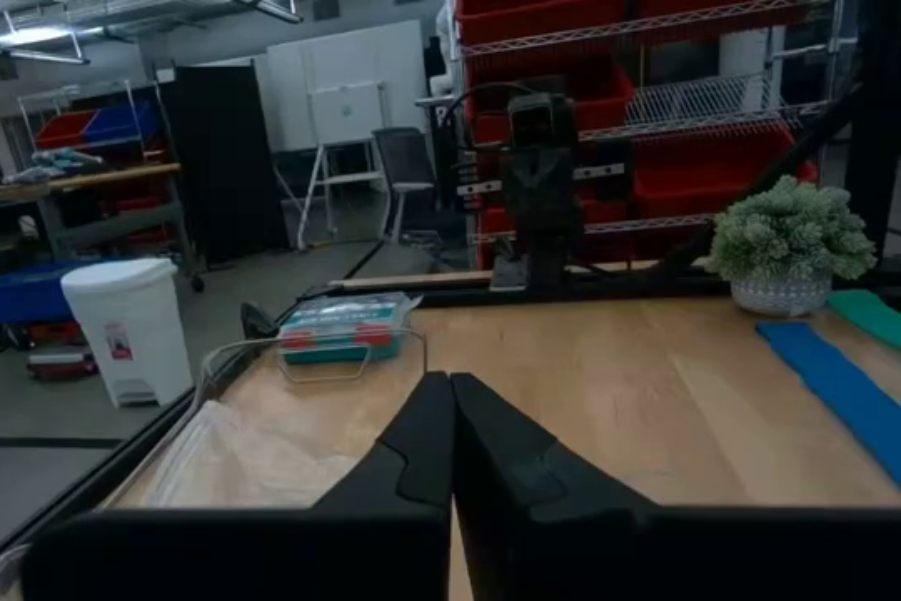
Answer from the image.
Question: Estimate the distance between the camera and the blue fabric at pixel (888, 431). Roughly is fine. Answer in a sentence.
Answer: I'd say 0.39 meters.

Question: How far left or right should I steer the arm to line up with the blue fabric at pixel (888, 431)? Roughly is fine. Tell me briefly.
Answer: 0.34 meters to the right, roughly.

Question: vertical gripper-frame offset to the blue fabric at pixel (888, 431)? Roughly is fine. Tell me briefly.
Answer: Estimate: 0.16 meters down.

